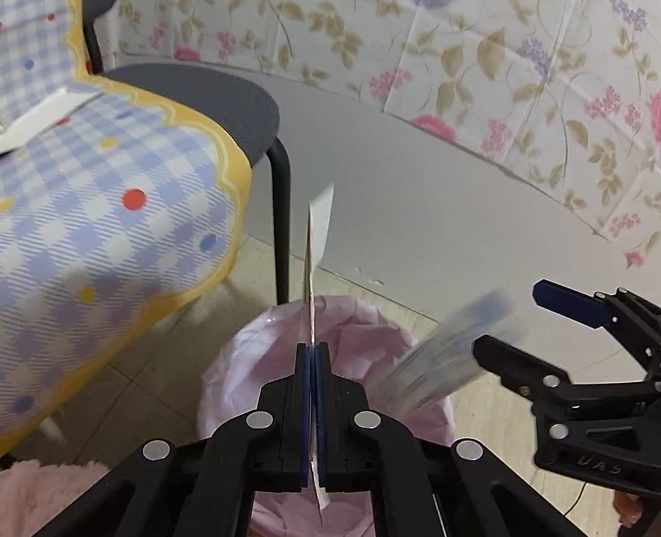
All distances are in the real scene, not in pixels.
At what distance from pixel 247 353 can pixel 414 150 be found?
0.413 m

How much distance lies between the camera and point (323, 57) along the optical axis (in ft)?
1.516

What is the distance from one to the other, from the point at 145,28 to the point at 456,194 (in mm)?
734

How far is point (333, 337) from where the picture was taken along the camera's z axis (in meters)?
0.394

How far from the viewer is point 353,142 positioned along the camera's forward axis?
0.550m

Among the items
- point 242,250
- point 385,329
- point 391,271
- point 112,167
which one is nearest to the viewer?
point 112,167

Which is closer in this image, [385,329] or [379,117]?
[385,329]

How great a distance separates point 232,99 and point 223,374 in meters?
0.261

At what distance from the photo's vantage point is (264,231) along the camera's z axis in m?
0.785

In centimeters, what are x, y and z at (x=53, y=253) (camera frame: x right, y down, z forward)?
(-14.6, -0.8, 12.9)

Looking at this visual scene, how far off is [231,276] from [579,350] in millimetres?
881

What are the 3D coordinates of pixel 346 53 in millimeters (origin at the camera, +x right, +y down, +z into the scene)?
(31, -342, 446)

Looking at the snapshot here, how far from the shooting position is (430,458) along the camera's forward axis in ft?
0.230

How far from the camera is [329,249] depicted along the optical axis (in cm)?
74.3

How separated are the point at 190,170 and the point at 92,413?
0.526m

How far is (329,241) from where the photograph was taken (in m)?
0.727

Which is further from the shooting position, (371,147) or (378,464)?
(371,147)

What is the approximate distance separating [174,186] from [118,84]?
0.749 ft

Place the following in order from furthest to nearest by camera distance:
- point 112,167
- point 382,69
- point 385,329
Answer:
point 382,69 > point 385,329 > point 112,167

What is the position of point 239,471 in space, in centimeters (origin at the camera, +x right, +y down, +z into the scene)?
(-1.8, 4.2, 5.7)

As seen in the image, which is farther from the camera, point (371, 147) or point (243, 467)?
point (371, 147)

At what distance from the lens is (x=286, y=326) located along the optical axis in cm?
36.4

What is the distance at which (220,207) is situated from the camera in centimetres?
21.6
